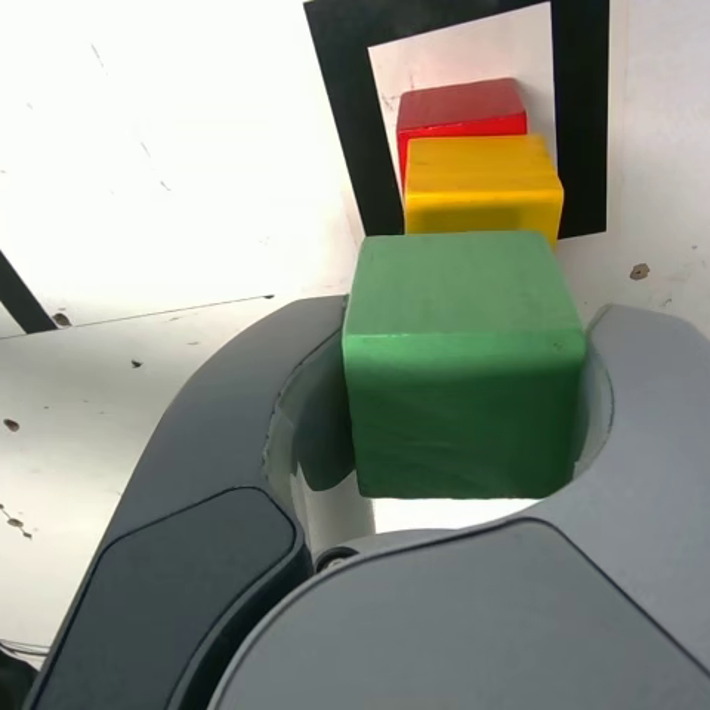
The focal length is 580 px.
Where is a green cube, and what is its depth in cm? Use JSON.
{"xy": [463, 340], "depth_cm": 9.2}
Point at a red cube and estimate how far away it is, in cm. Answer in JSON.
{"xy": [479, 107], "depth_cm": 18.2}
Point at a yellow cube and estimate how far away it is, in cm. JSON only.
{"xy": [490, 184], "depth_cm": 14.8}
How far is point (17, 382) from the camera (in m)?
0.33
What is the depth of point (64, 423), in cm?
34.5
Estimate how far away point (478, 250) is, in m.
0.12
